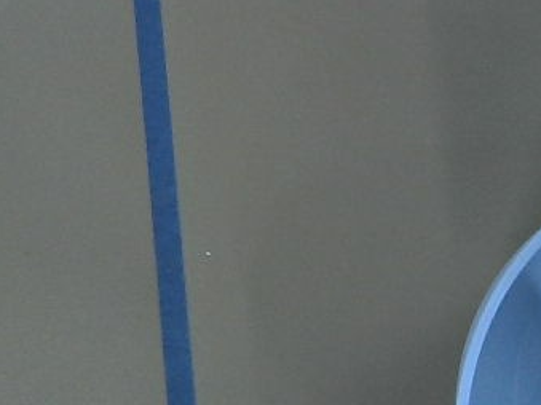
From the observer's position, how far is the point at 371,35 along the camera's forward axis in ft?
0.899

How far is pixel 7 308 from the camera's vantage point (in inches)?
11.06

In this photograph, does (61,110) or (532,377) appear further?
(61,110)

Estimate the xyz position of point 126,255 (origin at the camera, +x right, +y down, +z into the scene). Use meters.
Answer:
(-0.052, 0.019, 0.278)

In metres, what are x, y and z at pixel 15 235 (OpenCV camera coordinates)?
(-0.092, 0.011, 0.281)

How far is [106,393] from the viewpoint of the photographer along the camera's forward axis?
0.912 feet

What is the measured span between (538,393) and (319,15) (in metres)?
0.159

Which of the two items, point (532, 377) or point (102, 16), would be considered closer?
point (532, 377)

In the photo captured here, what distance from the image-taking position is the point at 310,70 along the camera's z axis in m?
0.275

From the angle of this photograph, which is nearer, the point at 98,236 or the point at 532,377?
the point at 532,377

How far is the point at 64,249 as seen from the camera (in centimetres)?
28.0

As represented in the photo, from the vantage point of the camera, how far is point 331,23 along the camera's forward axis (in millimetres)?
275

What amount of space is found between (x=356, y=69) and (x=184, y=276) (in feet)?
0.326

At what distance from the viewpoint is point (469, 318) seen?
270 mm

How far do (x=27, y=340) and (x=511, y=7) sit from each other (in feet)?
0.711

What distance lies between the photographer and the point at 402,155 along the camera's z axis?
273mm

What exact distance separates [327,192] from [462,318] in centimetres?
6.8

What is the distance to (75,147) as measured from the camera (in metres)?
0.281

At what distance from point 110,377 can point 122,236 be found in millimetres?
50

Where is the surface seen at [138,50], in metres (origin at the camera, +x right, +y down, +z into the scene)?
(-0.049, -0.057, 0.280)

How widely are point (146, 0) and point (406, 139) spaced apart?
0.110 m
